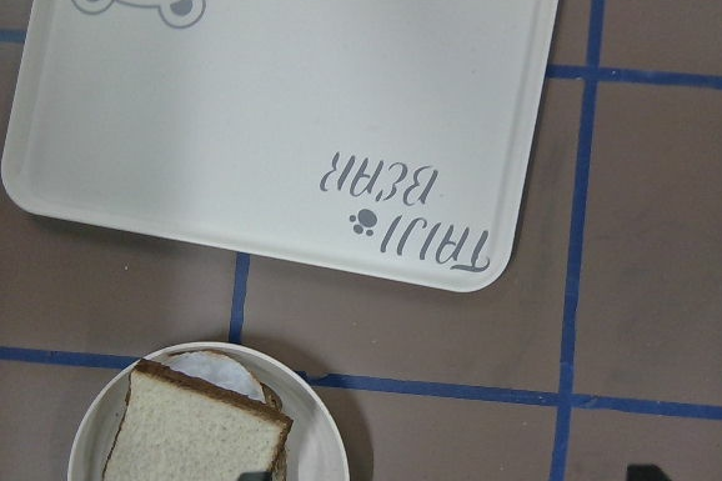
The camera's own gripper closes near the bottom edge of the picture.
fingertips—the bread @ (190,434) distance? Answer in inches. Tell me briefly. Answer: The distance from the fingertips to the bread @ (190,434) is 10.9in.
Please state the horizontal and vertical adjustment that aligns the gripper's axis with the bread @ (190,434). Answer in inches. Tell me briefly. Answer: Move 6.0in to the left and 2.9in down.
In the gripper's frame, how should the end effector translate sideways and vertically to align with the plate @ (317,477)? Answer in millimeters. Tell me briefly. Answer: Move 73mm to the left and 119mm down.
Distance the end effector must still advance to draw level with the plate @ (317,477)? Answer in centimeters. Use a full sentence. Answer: In the pointing direction, the distance still to close between the jaws and the plate @ (317,477) is 24.5cm.
